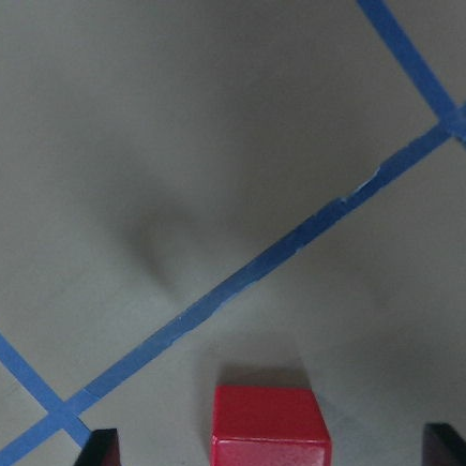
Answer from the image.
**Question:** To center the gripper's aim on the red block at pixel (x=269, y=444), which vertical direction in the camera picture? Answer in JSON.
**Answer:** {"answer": "down"}

